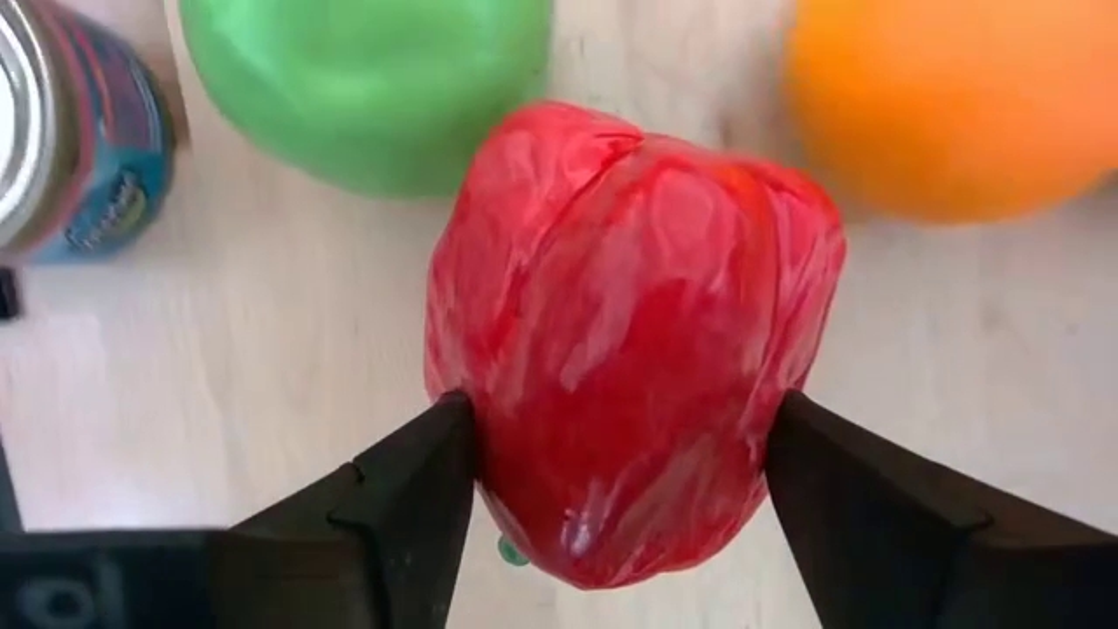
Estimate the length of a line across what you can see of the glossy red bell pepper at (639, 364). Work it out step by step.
Actual span ≈ 6.8 cm
Edge pixels: (426, 300), (778, 406)
Apparent span = √((778 − 426)² + (406 − 300)²) = 368 px
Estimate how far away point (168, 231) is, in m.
0.184
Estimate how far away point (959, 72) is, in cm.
10.8
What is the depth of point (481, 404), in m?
0.098
